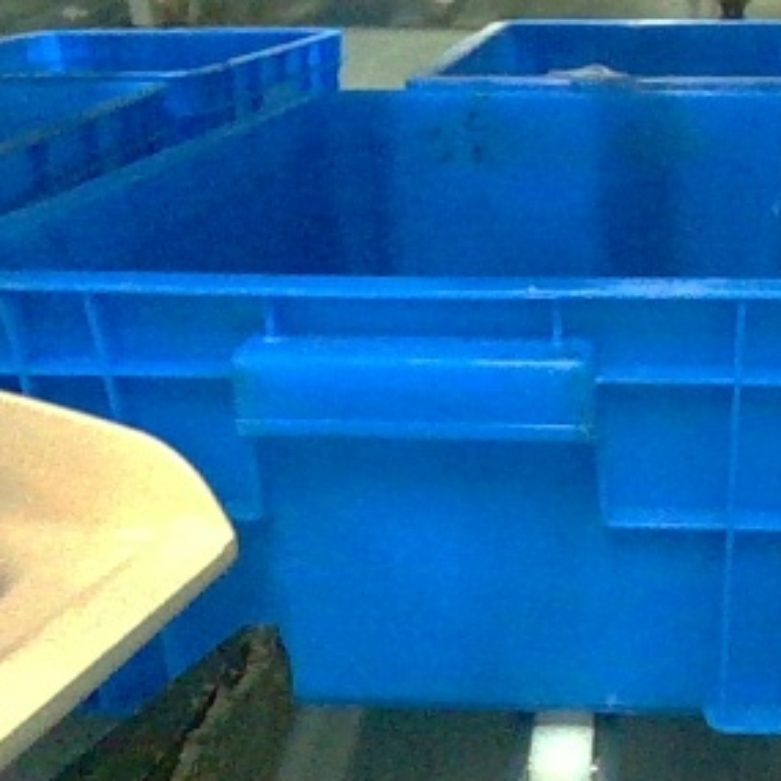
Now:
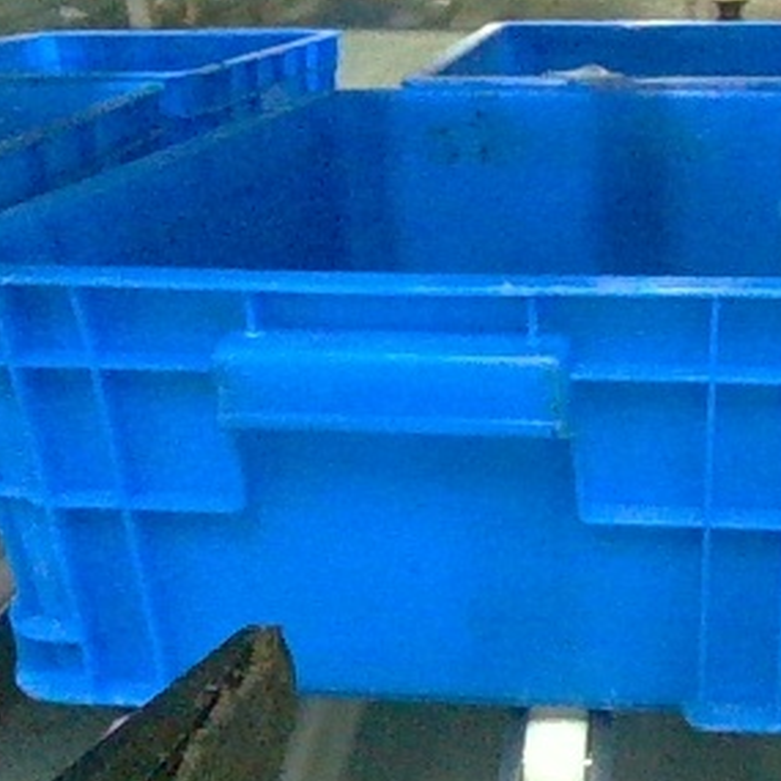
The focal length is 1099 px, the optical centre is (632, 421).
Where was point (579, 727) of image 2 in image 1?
[585, 733]
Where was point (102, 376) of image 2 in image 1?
[116, 384]
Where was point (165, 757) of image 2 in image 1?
on the gripper
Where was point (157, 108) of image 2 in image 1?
[161, 107]
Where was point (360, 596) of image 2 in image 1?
[367, 601]
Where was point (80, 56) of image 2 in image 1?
[83, 55]
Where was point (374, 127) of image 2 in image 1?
[379, 127]
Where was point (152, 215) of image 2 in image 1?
[157, 217]
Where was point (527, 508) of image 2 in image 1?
[535, 513]
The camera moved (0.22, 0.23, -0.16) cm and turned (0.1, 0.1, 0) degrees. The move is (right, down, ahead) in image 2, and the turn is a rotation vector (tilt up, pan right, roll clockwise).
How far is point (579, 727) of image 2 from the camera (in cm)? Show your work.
Match in image 1: (585, 733)
Lens distortion: small
With the camera's turn undone = (585, 733) rotated by (-0.1, -0.1, 0) degrees = (583, 735)
Shift in y = 735 - 727 = 8 px, too small to triangulate
Depth ~ 38.1 cm
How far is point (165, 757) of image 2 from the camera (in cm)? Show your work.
Match in image 1: it moves with the camera, so can't triangulate
Depth ~ 7.8 cm
